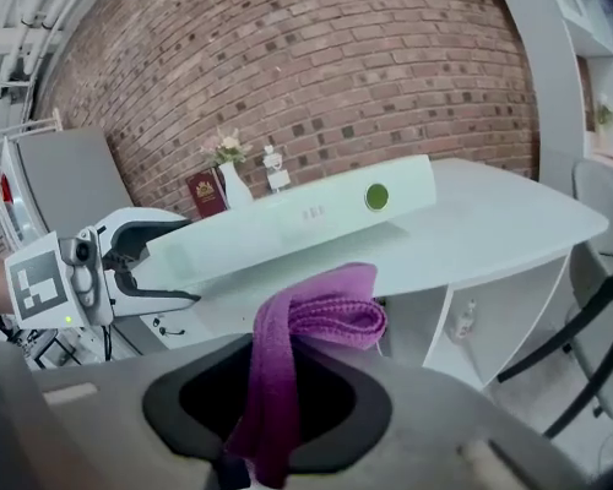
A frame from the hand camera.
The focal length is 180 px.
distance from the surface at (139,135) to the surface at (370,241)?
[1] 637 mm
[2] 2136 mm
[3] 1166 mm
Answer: [3]
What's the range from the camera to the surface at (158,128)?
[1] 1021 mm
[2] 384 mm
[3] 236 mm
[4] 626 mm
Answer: [4]
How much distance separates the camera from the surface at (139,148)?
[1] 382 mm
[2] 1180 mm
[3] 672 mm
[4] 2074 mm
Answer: [3]
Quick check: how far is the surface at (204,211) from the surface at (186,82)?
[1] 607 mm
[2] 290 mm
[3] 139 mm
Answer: [1]
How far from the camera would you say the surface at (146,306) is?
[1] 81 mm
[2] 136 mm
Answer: [2]
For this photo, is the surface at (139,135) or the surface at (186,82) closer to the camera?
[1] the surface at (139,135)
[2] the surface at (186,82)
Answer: [2]
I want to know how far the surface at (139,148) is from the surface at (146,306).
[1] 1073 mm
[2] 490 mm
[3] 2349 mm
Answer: [1]
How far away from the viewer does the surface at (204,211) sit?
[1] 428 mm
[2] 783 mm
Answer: [2]
